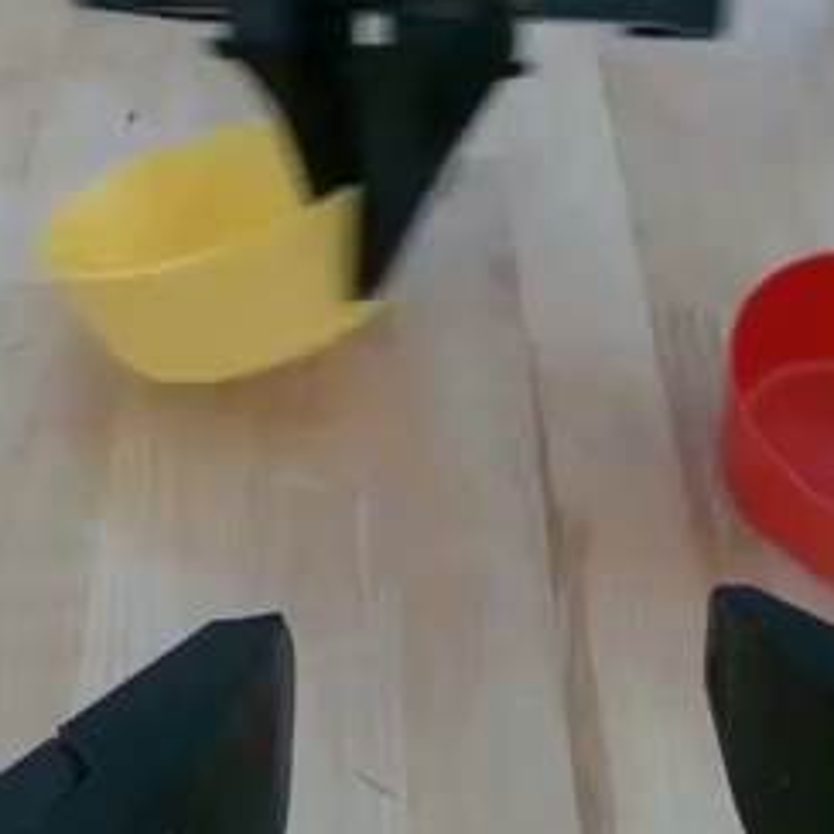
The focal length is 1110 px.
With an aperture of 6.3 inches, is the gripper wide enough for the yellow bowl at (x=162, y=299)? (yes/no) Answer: yes
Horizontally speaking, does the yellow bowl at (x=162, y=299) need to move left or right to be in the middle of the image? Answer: right
